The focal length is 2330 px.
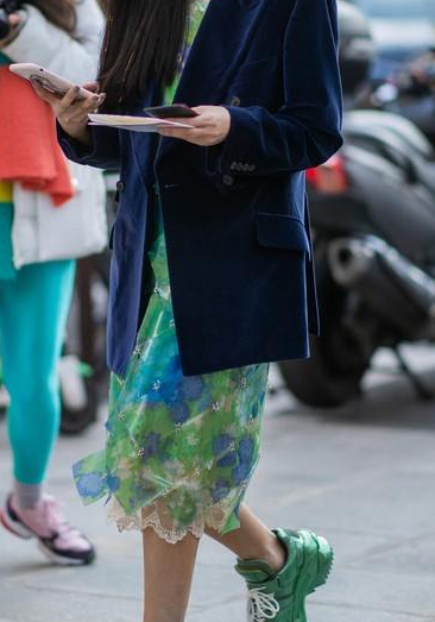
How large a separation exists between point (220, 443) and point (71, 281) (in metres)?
1.80

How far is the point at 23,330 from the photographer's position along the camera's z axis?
608cm

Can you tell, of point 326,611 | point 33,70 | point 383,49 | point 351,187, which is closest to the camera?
point 33,70

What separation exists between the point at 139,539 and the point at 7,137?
4.14 ft

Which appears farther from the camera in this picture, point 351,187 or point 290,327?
point 351,187

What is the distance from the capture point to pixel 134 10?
4.61 m

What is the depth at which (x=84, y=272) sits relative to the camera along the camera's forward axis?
27.6ft

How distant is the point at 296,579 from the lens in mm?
4824

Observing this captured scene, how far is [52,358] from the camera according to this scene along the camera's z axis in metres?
6.14

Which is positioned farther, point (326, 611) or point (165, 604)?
point (326, 611)

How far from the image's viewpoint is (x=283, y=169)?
4402mm

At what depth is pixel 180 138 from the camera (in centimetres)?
435

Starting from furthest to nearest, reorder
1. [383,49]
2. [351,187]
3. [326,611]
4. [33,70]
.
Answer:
[383,49]
[351,187]
[326,611]
[33,70]

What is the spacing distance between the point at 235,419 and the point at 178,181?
0.49m

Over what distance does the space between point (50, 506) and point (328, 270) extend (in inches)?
114

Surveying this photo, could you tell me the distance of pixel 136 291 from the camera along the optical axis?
4.56 meters

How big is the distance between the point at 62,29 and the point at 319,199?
2711 millimetres

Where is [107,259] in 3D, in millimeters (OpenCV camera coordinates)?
(-458, -213, 9676)

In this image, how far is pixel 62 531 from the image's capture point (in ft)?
20.3

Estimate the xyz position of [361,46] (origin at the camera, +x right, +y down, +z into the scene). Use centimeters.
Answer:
(57, -104, 917)

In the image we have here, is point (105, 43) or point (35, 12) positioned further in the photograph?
point (35, 12)

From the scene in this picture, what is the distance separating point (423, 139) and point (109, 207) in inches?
58.6

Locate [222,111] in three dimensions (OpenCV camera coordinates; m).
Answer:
(0.01, -0.37, 4.27)
